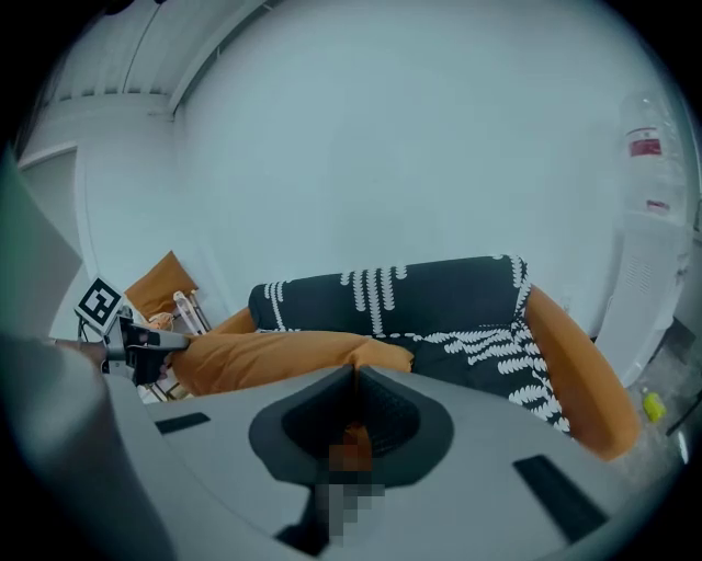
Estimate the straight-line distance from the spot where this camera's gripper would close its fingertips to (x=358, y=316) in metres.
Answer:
0.682

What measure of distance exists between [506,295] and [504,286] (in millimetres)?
37

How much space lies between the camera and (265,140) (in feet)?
2.226

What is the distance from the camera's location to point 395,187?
1.979ft

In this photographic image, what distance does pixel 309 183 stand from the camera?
70.8 cm

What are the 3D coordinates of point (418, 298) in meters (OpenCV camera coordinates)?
(0.259, 0.074, 0.657)

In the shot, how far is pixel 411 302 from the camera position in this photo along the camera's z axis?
0.669 metres

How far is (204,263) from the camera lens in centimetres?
122.9

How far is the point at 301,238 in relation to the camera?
846 millimetres

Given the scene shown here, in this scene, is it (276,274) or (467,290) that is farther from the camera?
(276,274)

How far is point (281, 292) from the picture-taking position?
38.54 inches

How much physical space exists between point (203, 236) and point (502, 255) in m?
2.078

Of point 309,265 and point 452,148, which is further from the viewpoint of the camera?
point 309,265

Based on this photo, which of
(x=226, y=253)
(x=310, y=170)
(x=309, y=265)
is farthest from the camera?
(x=226, y=253)

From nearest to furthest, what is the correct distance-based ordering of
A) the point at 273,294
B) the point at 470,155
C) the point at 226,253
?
the point at 470,155
the point at 273,294
the point at 226,253

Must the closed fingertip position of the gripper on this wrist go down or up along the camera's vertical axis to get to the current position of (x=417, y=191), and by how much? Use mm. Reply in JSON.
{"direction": "up", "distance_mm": 401}

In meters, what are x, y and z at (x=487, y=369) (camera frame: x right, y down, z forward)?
(0.415, 0.281, 0.405)

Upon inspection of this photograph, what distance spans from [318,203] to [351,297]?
47.4 cm

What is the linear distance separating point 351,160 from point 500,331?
0.915 metres

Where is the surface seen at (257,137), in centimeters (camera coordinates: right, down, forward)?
(-55.1, -80.8, 68.4)

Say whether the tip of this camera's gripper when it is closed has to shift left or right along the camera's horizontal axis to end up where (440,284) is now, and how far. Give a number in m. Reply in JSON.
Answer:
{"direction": "right", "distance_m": 0.345}

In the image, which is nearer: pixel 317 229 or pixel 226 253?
pixel 317 229

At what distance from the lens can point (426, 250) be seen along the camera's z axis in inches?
26.00

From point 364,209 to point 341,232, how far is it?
0.500 ft

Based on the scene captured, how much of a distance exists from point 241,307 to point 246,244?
659mm

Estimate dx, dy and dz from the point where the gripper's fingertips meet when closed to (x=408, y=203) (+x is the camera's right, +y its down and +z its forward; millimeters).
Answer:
(219, -361, 505)

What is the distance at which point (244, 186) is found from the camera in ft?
2.761
